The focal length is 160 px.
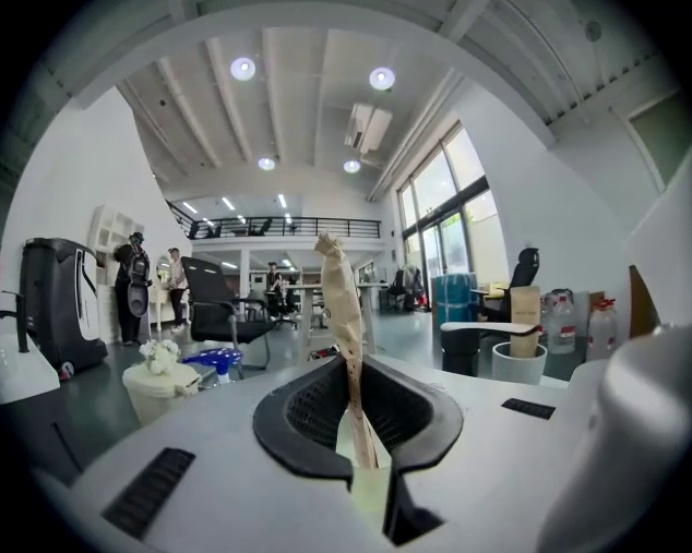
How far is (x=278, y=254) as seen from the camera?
229.57 inches

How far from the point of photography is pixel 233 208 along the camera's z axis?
5307 millimetres

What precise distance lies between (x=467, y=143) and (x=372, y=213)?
13.109 feet

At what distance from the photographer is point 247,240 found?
16.763 ft

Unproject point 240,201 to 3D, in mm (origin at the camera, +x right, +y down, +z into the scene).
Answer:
(-3907, -2782, 5231)

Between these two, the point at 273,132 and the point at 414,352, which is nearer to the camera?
the point at 414,352

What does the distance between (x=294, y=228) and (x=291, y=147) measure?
2802 millimetres

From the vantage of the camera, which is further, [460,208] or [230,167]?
[230,167]

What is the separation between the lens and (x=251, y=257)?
18.841 feet

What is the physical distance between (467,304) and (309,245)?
4.841 m

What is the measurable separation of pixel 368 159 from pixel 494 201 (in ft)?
13.478

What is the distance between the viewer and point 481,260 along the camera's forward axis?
2.583 metres

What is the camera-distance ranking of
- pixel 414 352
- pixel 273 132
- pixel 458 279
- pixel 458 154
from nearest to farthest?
pixel 414 352, pixel 458 279, pixel 458 154, pixel 273 132

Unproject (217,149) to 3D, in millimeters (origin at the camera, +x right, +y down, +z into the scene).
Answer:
(-4428, -4336, 3998)

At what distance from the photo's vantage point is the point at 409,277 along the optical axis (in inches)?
167.85

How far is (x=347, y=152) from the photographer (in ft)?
15.714

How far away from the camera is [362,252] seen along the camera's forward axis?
637.4 centimetres

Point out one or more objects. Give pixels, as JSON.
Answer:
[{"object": "cup", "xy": [520, 360]}]
